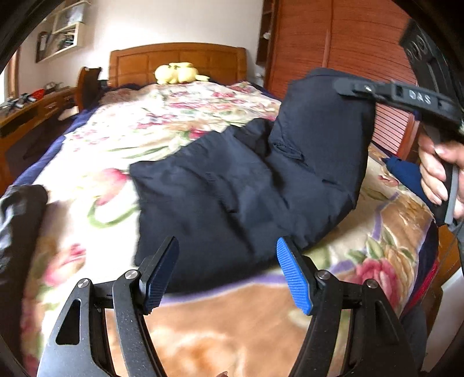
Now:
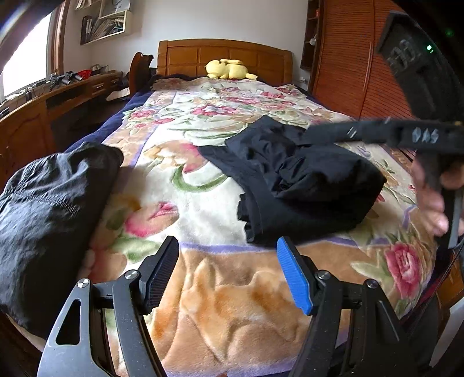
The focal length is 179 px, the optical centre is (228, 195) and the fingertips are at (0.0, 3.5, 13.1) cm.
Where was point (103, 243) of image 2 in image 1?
[31, 291]
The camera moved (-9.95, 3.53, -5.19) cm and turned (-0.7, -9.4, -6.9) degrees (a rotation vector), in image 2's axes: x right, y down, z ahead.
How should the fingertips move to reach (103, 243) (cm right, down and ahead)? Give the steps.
In image 1: (31, 291)
Lens distortion: too large to triangulate
Depth ≈ 19.3 cm
Right of the camera ≈ -16.8 cm
Down from the camera ≈ 6.5 cm
Offset = (right, down, depth) - fingertips = (-16.8, 6.5, 19.3) - (0.0, 3.5, 13.1) = (-16.8, 3.0, 6.2) cm
Between the fingers? no
